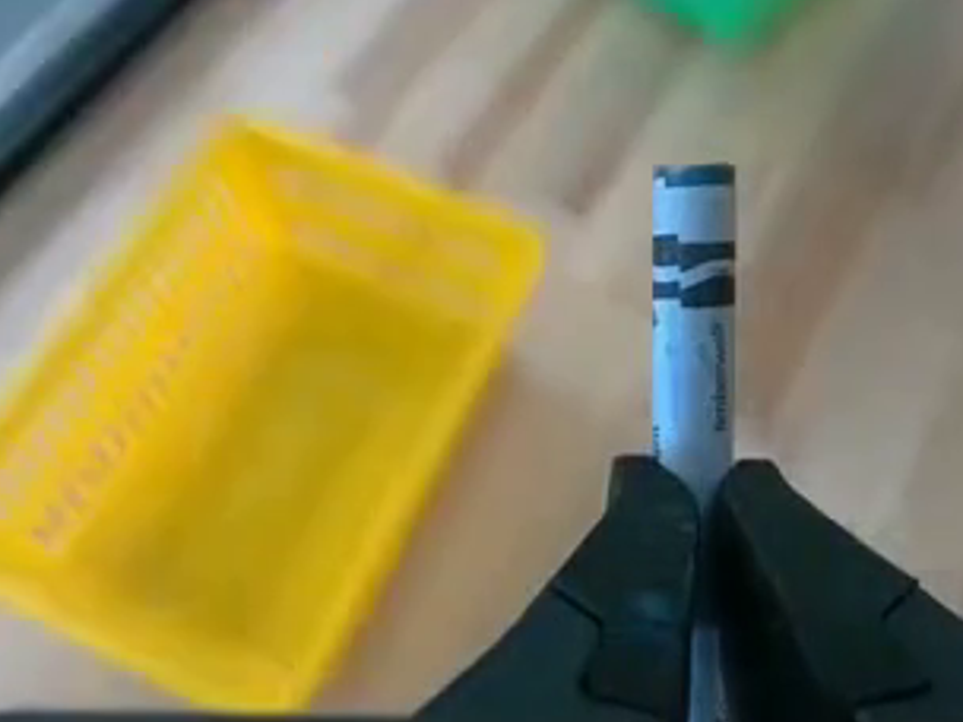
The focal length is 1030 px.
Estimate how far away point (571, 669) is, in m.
0.06
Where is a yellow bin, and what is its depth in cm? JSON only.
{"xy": [175, 501], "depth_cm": 31.5}
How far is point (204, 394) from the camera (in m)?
0.33
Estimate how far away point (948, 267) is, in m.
0.37
